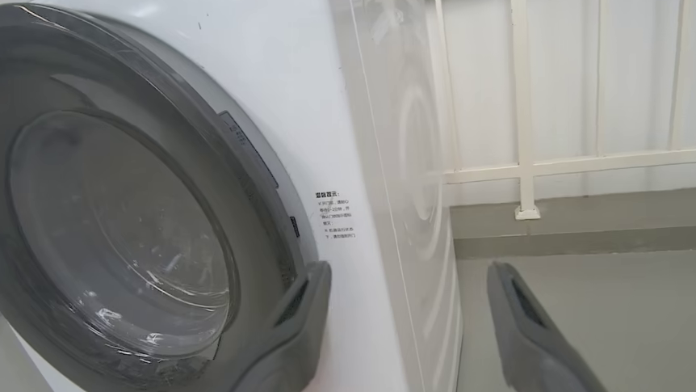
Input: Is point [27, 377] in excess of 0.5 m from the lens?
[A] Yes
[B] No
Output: [A]
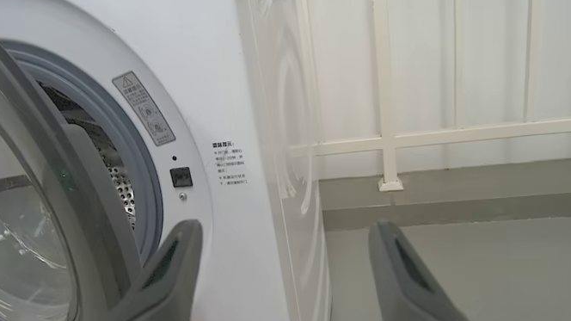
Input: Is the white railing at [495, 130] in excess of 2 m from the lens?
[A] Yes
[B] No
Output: [B]
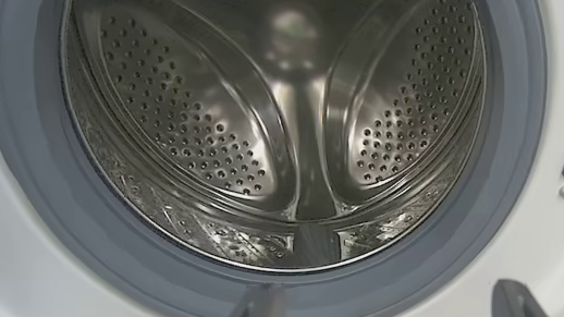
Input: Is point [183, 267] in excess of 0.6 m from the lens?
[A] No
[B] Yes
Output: [A]
